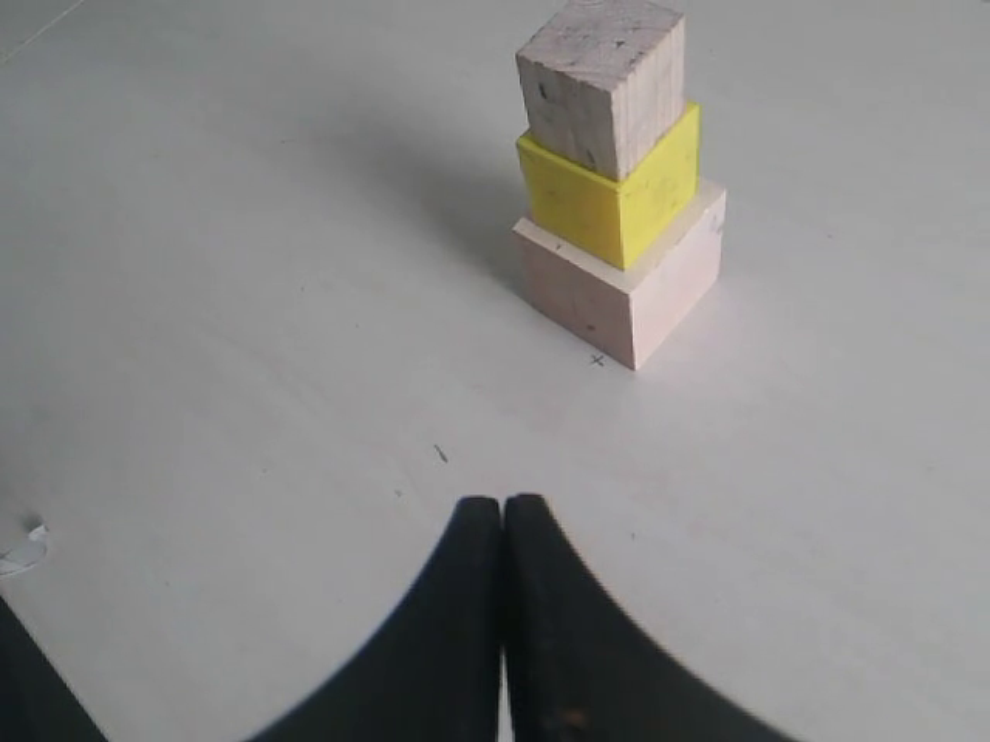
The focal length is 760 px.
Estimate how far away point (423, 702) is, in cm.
6.6
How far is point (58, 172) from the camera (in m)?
0.639
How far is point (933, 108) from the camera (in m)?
0.511
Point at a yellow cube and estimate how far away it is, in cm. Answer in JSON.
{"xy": [613, 220], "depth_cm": 35.5}
